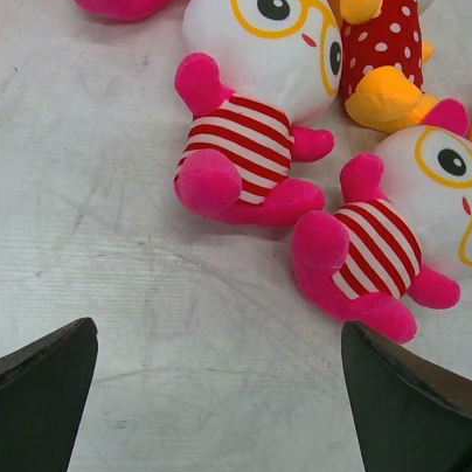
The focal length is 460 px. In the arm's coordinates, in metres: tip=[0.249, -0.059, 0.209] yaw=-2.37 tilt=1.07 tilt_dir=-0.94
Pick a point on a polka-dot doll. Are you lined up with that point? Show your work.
Polka-dot doll: at (384, 48)
Where the gripper would land if lowered straight down: (165, 342)
Gap right in the picture ≈ 0.142 m
Gap up in the picture ≈ 0.211 m
Picture right, in the arm's axes = (cos(yaw), sin(yaw)) = (cos(-2.37), sin(-2.37)) = (-0.717, -0.697)
Picture up, in the arm's axes = (-sin(yaw), cos(yaw)) = (0.697, -0.717)
Move = gap right × picture right + gap up × picture up = 0.142 × (-0.717, -0.697) + 0.211 × (0.697, -0.717) = (0.045, -0.250) m
Target = tip + move = (0.249, -0.059) + (0.045, -0.250) = (0.294, -0.309) m
Length of the move = √(0.045² + (-0.250)²) = 0.254 m
Lined up (within 0.02 m)? 0.254 ≥ 0.02, so no
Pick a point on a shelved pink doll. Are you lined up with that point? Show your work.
Shelved pink doll: at (257, 77)
Where the gripper would land if lowered straight down: (165, 342)
Gap right in the picture ≈ 0.044 m
Gap up in the picture ≈ 0.166 m
Picture right, in the arm's axes = (cos(yaw), sin(yaw)) = (cos(-2.37), sin(-2.37)) = (-0.717, -0.697)
Picture up, in the arm's axes = (-sin(yaw), cos(yaw)) = (0.697, -0.717)
Move = gap right × picture right + gap up × picture up = 0.044 × (-0.717, -0.697) + 0.166 × (0.697, -0.717) = (0.084, -0.150) m
Target = tip + move = (0.249, -0.059) + (0.084, -0.150) = (0.333, -0.209) m
Length of the move = √(0.084² + (-0.150)²) = 0.172 m
Lined up (within 0.02 m)? 0.172 ≥ 0.02, so no
